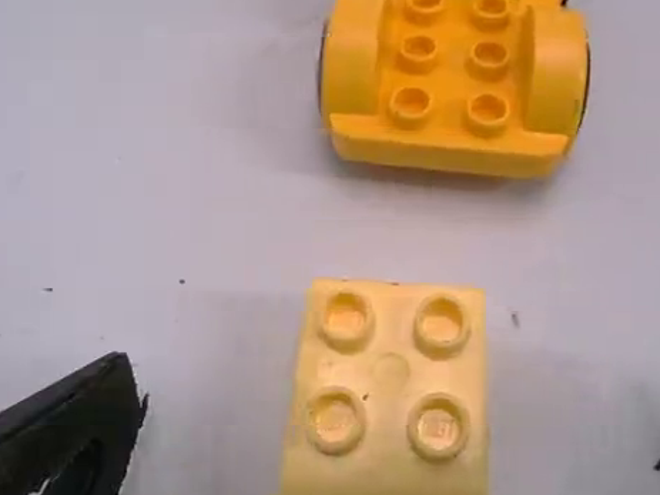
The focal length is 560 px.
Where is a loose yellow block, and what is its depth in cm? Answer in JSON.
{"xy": [388, 475], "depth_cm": 8.4}
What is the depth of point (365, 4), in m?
0.123
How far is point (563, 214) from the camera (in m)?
0.132
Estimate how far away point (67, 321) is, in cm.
11.6
